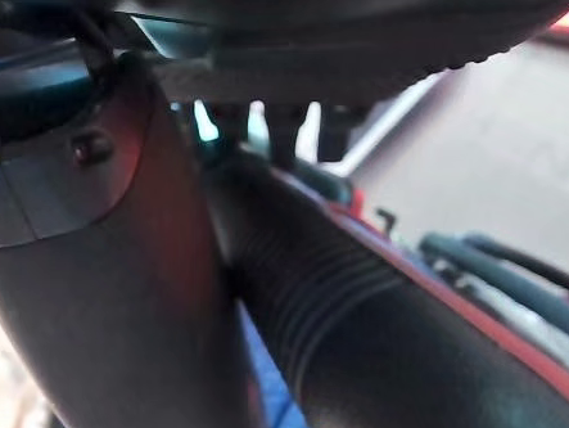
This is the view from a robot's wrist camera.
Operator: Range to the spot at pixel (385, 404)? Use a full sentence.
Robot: The camera is separated from the spot at pixel (385, 404) by 5.5cm.
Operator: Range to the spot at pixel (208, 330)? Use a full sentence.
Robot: The camera is separated from the spot at pixel (208, 330) by 6.9cm.
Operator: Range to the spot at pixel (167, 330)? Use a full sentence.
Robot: The camera is separated from the spot at pixel (167, 330) by 6.4cm.
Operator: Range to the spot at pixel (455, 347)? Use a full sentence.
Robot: The camera is separated from the spot at pixel (455, 347) by 5.6cm.
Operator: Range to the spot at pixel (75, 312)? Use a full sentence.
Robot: The camera is separated from the spot at pixel (75, 312) by 5.8cm.
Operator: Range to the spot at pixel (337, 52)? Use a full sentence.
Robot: The camera is separated from the spot at pixel (337, 52) by 6.7cm.
